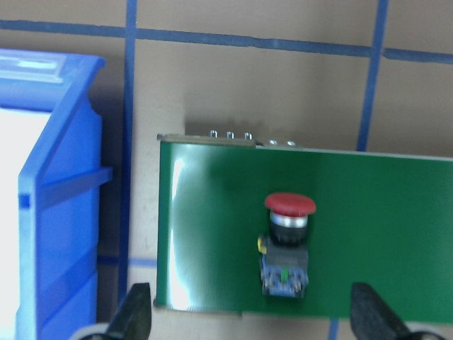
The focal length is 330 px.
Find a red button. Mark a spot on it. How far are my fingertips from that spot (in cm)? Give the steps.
Where the fingertips would meet: pixel (253, 289), depth ≈ 16.0 cm
Red button: pixel (290, 205), depth ≈ 26.7 cm
Ahead = object depth - fingertip depth = 26.7 - 16.0 = 10.7 cm
Right of the fingertips ≈ 3.8 cm
Down from the fingertips ≈ -3.0 cm
Total distance = sqrt(ahead^2 + right^2 + down^2) = sqrt(10.7^2 + 3.8^2 + (-3.0)^2) = 11.7 cm
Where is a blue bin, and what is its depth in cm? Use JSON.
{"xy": [61, 175], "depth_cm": 25.0}
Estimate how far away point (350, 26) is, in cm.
31.9
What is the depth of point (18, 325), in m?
0.223
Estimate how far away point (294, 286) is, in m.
0.274
